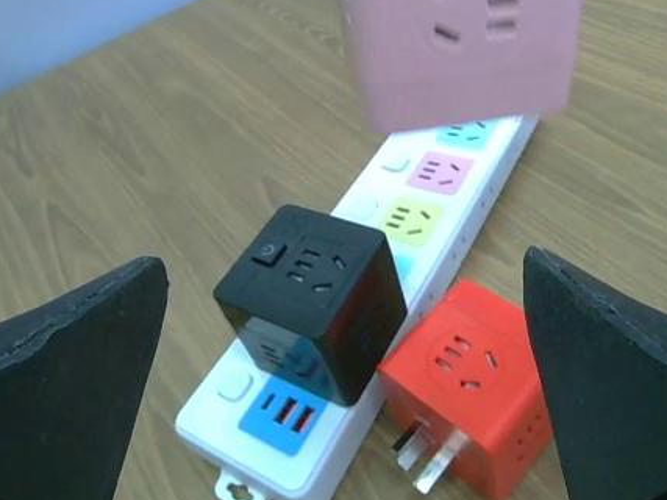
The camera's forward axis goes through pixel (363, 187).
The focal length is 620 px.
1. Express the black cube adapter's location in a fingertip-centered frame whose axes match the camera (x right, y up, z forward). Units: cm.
(-1.4, -2.7, 9.9)
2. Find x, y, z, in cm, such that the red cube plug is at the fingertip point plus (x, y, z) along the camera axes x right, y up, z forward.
(4.5, -6.5, 8.3)
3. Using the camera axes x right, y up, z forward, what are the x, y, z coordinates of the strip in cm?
(5.9, 0.9, 37.0)
